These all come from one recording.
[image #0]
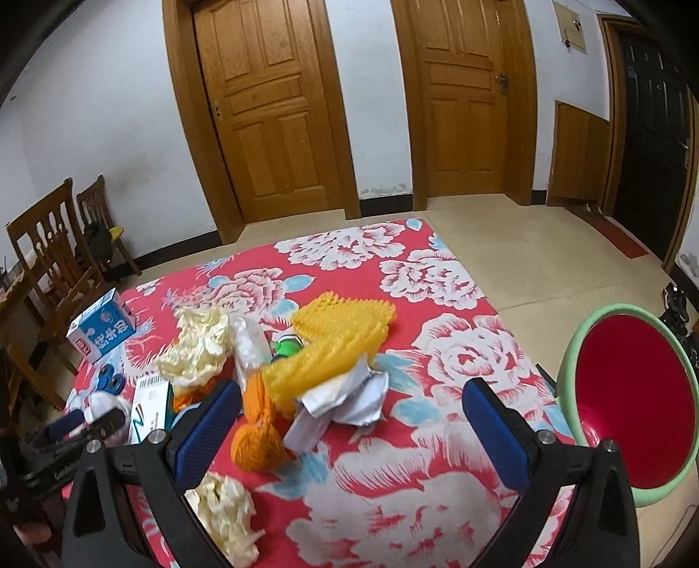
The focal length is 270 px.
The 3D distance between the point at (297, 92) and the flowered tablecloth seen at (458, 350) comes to 1.806 m.
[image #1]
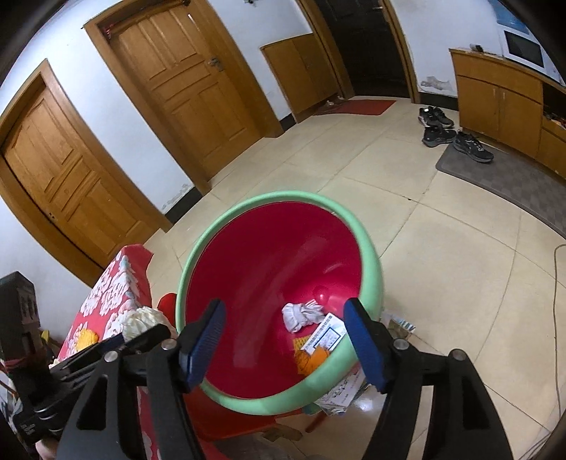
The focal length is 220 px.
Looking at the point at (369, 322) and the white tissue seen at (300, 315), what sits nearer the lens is the point at (369, 322).
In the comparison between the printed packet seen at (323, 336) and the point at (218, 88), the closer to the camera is the printed packet seen at (323, 336).
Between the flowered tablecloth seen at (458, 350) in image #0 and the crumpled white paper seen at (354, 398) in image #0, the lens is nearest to the crumpled white paper.
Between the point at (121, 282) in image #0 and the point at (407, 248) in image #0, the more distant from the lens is the point at (121, 282) in image #0.
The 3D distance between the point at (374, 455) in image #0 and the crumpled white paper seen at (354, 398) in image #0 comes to 0.052 m.
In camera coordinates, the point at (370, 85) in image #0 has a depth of 1.131 m.
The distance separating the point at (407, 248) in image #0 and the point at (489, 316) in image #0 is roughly 0.145 m.
